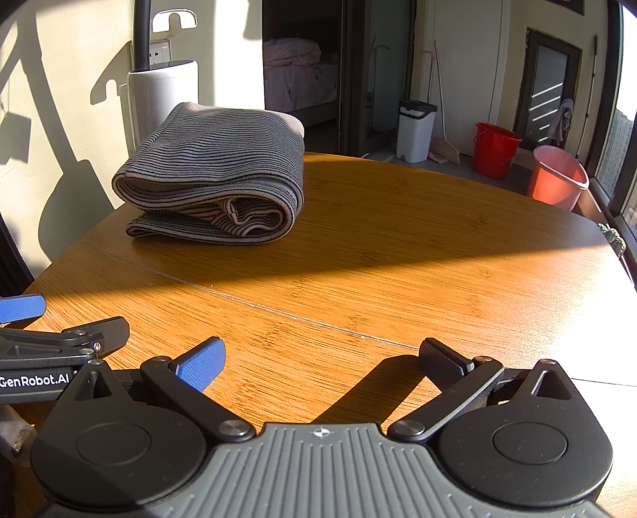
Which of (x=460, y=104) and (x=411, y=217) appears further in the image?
(x=460, y=104)

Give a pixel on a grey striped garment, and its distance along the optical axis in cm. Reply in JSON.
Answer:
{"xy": [215, 175], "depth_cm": 23.2}

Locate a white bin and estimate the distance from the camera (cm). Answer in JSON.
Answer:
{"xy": [415, 130], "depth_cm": 159.3}

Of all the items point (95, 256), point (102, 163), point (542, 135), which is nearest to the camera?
point (95, 256)

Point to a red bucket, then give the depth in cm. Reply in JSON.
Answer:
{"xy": [495, 149], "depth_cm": 154.6}

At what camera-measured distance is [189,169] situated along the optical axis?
234 millimetres

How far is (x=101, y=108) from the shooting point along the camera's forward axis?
387mm

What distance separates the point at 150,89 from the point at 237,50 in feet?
1.476

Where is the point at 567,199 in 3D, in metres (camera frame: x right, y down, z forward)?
(1.393, -0.413, 1.212)

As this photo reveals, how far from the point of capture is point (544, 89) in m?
1.338

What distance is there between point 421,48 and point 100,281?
2.301m

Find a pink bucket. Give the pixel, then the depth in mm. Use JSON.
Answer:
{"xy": [557, 177], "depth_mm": 1197}

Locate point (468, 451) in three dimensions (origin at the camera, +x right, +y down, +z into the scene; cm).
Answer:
(3.0, 3.7, 4.7)

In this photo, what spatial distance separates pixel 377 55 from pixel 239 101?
1.466 metres

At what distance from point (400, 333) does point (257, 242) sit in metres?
0.136

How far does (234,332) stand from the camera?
6.91 inches

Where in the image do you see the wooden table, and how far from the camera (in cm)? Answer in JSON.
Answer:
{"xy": [397, 246], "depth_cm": 22.3}

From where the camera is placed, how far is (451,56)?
152.1 centimetres

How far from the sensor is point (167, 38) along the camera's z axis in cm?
40.9

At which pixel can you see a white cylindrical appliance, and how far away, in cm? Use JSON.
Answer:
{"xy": [163, 103], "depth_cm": 30.2}

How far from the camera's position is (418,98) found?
1.816 m

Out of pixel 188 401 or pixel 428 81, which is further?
pixel 428 81

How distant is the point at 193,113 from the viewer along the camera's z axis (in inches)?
11.34
